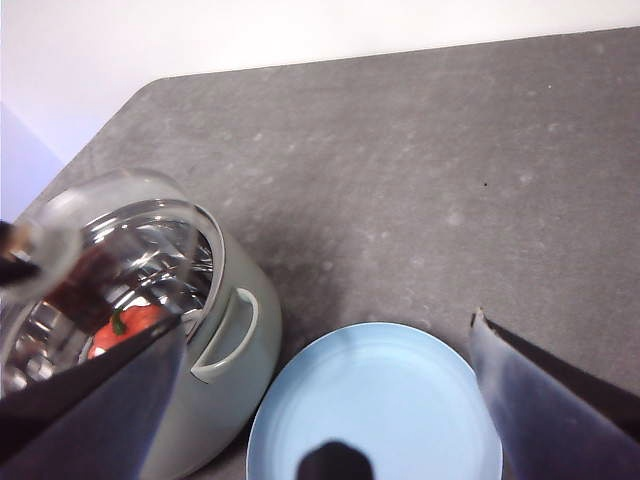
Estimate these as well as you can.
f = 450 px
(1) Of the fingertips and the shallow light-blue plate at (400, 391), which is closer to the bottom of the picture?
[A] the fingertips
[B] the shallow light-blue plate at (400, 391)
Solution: [B] the shallow light-blue plate at (400, 391)
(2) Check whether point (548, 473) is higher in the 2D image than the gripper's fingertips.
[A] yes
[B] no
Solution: [B] no
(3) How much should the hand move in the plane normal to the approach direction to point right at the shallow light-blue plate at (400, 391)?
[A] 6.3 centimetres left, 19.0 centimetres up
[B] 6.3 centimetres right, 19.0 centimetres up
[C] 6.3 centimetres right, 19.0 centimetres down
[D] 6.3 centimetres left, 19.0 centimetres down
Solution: [C] 6.3 centimetres right, 19.0 centimetres down
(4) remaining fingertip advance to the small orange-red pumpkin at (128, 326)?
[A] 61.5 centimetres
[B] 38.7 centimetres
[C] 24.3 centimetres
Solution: [C] 24.3 centimetres
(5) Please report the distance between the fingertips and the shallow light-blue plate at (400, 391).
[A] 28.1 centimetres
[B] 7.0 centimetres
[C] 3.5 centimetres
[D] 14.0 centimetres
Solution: [A] 28.1 centimetres
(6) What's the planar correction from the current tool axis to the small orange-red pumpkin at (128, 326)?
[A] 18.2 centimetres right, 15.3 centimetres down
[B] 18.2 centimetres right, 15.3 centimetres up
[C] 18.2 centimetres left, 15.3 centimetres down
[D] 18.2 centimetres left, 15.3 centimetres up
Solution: [C] 18.2 centimetres left, 15.3 centimetres down
